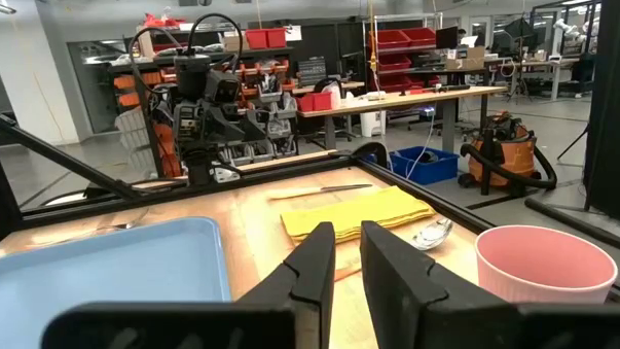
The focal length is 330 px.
Input: What's the distance from my viewpoint to the spot at (618, 233), in centimetres? Format: JSON
Output: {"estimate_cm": 185}
Input: i need the depth for the spot at (38, 91)
(Unit: centimetres) Format: JSON
Output: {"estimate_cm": 434}
Input: If you measured straight from the spot at (618, 233) to the spot at (38, 91) with a ruler, what would you get, in centimetres? Format: JSON
Output: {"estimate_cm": 602}
Input: Which is farther away in this picture, the spot at (32, 85) or the spot at (611, 160)? Format: JSON
Output: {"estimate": "spot at (32, 85)"}
Input: Give me the depth of the spot at (459, 95). (Unit: centimetres) Format: JSON
Output: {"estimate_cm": 267}
Input: Would you say the spot at (501, 252) lies more than 60 centimeters from where the camera is? Format: JSON
Output: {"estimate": false}
Input: Give the depth of the spot at (19, 295) relative to the camera. (Unit: centimetres) Format: JSON
Output: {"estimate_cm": 42}
